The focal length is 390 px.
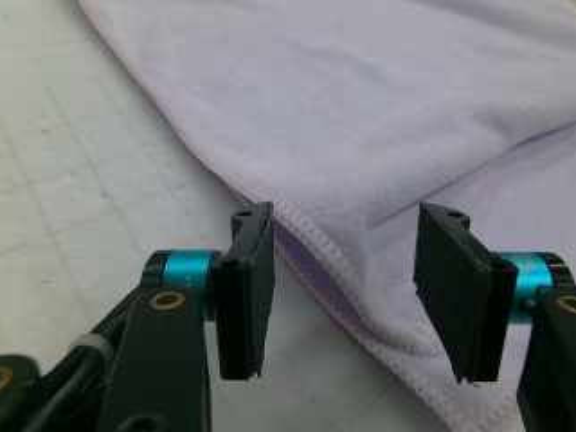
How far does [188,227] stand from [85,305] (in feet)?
0.127

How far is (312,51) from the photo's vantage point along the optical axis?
210mm

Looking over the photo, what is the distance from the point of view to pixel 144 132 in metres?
0.160

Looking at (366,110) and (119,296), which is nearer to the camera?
(119,296)

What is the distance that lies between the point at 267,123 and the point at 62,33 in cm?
11.1

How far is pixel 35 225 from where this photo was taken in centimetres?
12.7

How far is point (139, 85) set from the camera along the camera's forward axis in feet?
0.582

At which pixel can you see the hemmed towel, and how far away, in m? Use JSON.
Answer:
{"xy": [395, 108], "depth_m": 0.192}

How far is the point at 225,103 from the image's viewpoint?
0.575ft

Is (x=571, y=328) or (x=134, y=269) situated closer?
(x=571, y=328)

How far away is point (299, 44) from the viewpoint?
0.694 ft

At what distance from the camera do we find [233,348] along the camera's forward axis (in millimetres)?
75

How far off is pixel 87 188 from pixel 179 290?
0.279ft

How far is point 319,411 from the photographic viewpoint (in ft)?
0.349

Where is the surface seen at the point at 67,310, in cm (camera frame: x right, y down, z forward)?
(-6.2, 2.7, 11.2)

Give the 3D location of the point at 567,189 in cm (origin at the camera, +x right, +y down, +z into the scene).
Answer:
(13.8, -1.3, 18.4)

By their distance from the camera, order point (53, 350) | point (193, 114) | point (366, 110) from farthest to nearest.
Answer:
point (366, 110)
point (193, 114)
point (53, 350)

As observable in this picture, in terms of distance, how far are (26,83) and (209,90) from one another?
0.074 m
